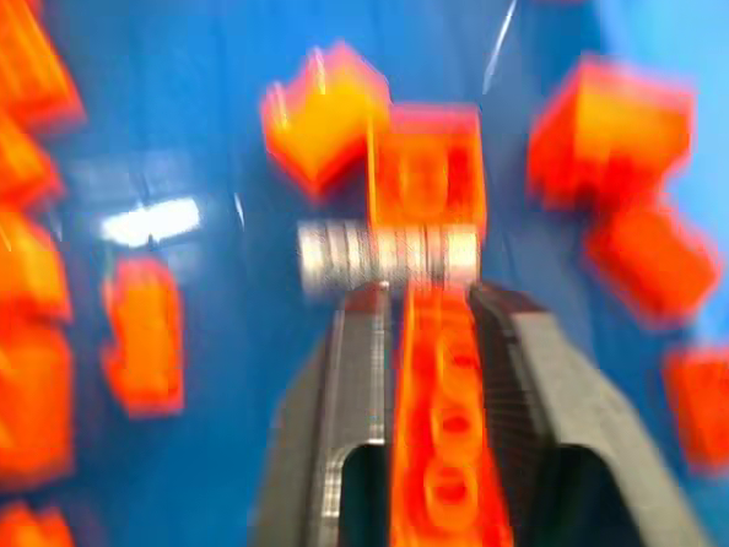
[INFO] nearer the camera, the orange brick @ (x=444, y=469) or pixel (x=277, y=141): The orange brick @ (x=444, y=469)
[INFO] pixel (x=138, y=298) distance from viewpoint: 12.5 cm
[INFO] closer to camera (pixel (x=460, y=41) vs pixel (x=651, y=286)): Pixel (x=651, y=286)
